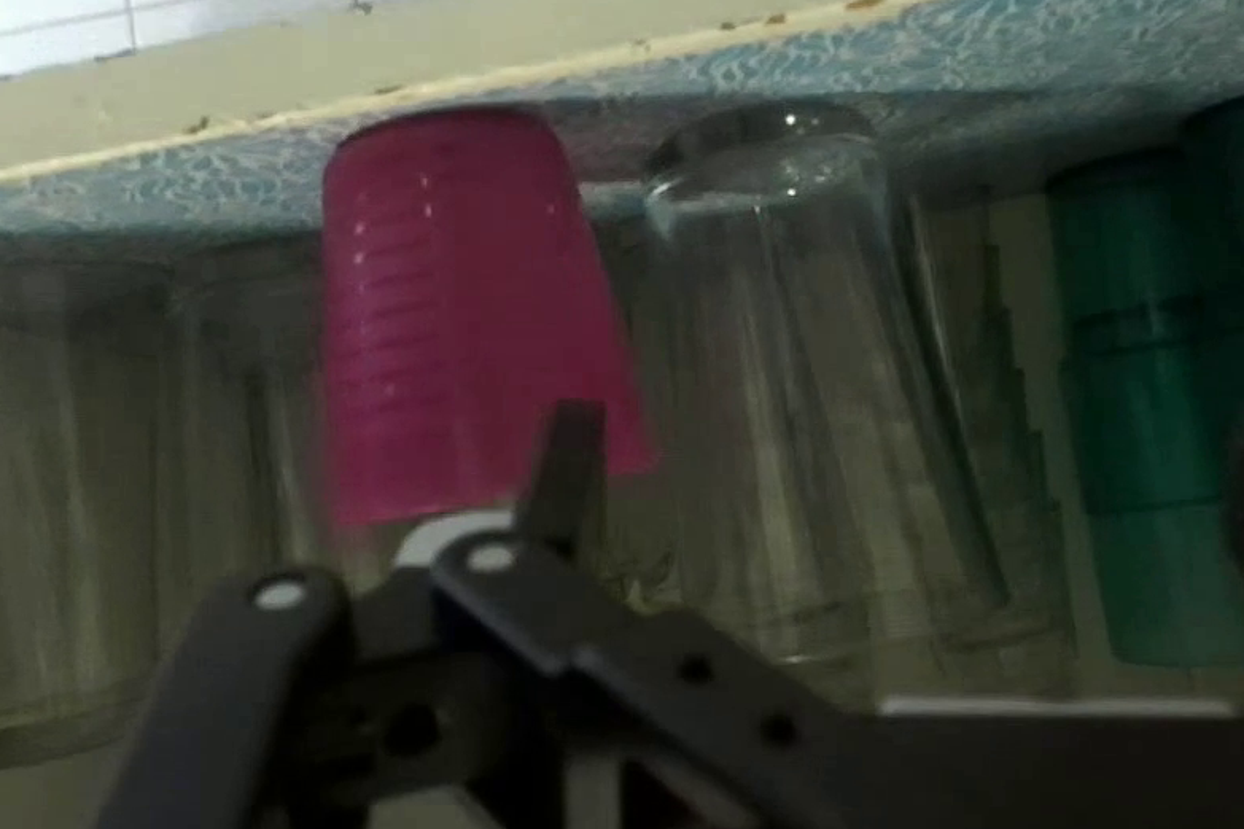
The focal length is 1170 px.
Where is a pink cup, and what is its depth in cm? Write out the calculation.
Location: (460, 326)
Edge pixels: (324, 359), (611, 294)
Size in the image = √((611 - 324)² + (359 - 294)²) = 294 px
True size ≈ 6.5 cm
Distance = focal length · true size / size in the image = 1170 · 6.5 / 294 = 25.9 cm
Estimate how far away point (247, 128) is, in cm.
24.4
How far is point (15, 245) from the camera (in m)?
0.300
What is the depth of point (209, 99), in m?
0.242
